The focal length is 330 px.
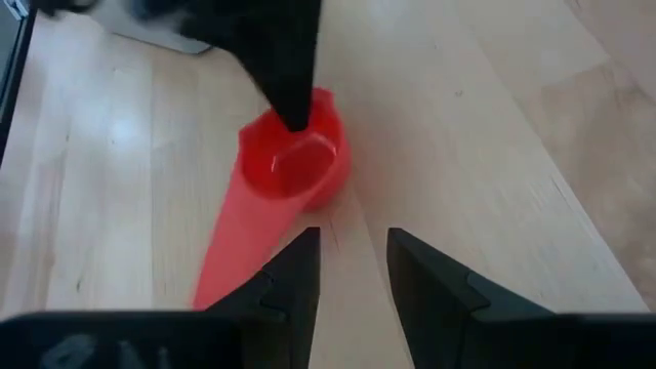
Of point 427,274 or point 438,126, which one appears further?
point 438,126

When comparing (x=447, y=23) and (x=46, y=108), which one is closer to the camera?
(x=447, y=23)

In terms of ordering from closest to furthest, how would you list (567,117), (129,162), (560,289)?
(560,289) → (567,117) → (129,162)

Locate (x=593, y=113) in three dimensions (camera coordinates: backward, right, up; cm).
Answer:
(-15.3, 12.5, 3.4)

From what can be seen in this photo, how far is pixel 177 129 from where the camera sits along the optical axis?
0.825ft

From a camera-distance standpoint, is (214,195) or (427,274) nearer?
(427,274)

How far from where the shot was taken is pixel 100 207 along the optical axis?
0.829 feet

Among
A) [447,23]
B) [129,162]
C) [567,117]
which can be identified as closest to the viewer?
[567,117]

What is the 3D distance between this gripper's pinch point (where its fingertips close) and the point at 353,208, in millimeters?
71

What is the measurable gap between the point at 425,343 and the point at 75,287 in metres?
0.258

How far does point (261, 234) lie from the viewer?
161 mm

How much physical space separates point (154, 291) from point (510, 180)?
21.4cm

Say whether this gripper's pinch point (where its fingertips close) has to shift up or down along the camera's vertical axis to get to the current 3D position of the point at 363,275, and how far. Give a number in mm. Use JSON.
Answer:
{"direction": "down", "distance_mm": 26}

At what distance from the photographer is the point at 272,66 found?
14.6 cm

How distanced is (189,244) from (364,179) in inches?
4.69

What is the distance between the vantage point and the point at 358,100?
7.95 inches

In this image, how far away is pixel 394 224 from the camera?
16.9cm

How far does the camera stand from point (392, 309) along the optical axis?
0.156 m

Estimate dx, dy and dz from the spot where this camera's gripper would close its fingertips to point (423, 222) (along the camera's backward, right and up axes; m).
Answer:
(-0.055, 0.038, 0.000)

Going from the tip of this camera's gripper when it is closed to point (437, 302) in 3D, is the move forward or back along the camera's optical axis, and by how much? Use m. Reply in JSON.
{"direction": "back", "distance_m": 0.039}

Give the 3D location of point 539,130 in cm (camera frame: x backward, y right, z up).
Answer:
(-15.9, 10.4, 2.7)

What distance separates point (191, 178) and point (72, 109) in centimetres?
18.6

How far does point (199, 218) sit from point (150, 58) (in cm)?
17.6

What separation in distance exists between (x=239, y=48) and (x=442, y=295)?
4.85 inches

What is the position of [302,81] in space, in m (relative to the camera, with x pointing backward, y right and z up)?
(-0.152, -0.010, 0.048)

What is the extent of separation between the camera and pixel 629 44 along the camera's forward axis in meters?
0.158

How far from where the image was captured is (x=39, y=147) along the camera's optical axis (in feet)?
1.027
